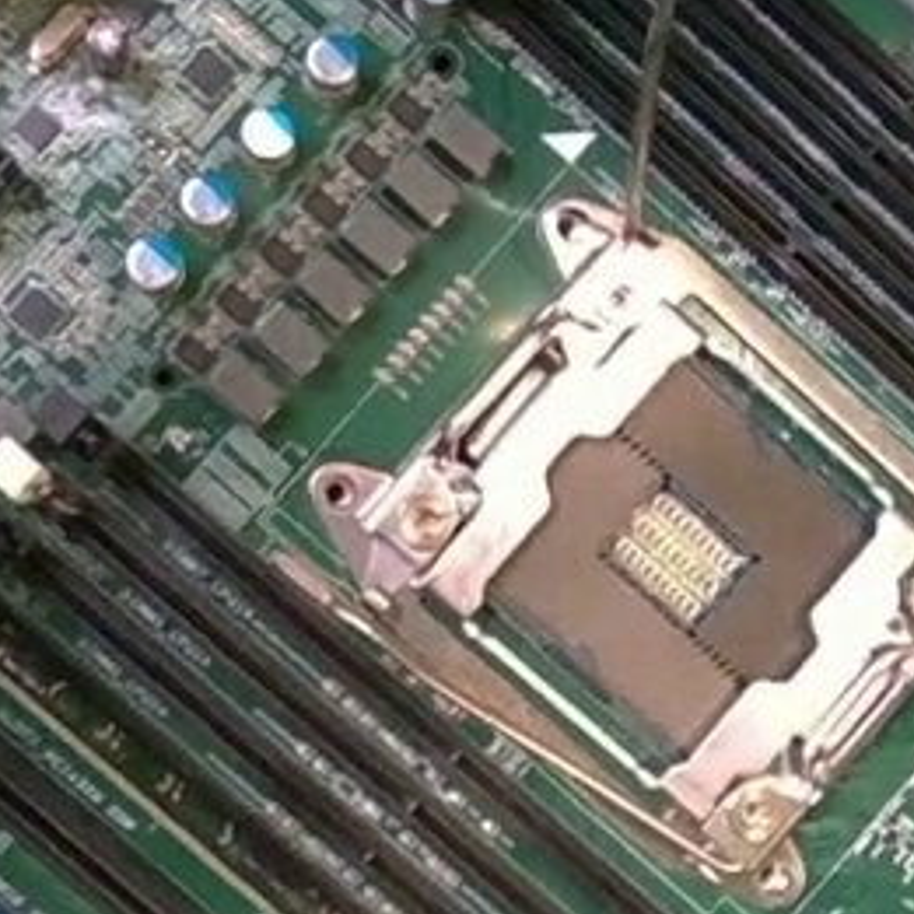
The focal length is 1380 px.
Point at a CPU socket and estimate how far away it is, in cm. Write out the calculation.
Pixel: (670, 555)
Edges: (476, 393), (871, 734)
Size in pixels = sqrt((871 - 476)**2 + (734 - 393)**2) = 522 px
True size ~ 8.3 cm
Depth = focal length * true size / size in pixels = 1380 * 8.3 / 522 = 21.9 cm
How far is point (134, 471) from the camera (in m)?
0.21
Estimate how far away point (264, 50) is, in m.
0.22
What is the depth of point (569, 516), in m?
0.22
